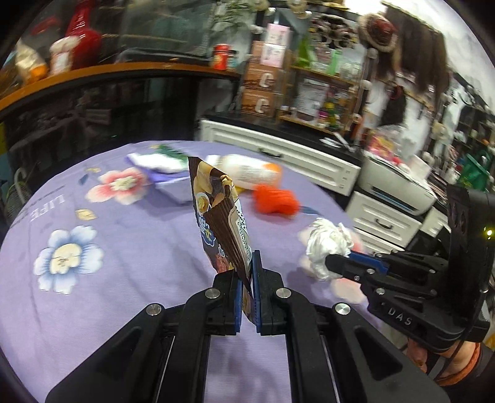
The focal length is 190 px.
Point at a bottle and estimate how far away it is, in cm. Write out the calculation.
Location: (248, 172)
Endpoints: (238, 186), (246, 156)
Size in the image = √((246 − 238)² + (186 − 156)²) = 31 px
Real size ≈ 5.8 cm
Depth = focal length × real size ÷ size in the image = 190 × 5.8 ÷ 31 = 35.5 cm
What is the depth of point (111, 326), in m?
0.131
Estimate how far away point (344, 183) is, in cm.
74.2
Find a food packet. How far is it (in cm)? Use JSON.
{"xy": [217, 227], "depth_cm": 8.5}
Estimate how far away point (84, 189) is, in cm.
29.6
